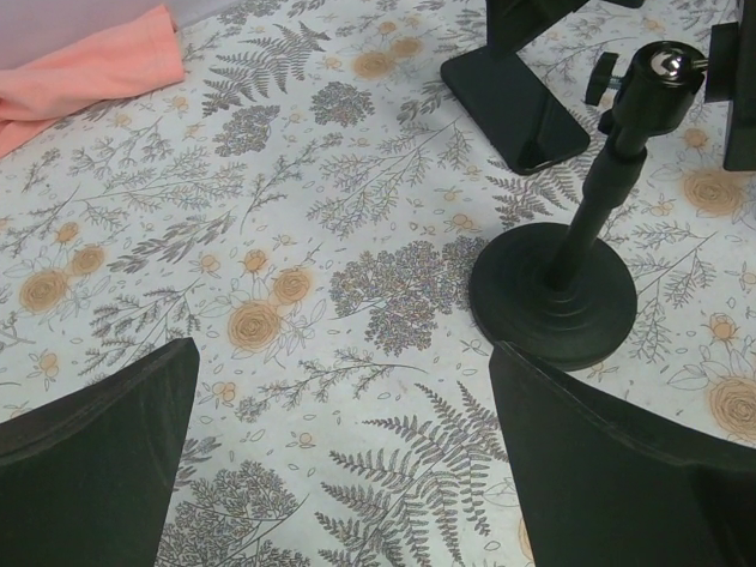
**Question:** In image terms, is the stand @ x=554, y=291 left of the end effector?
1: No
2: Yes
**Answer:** 1

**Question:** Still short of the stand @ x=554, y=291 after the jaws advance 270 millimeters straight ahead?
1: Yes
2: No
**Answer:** 2

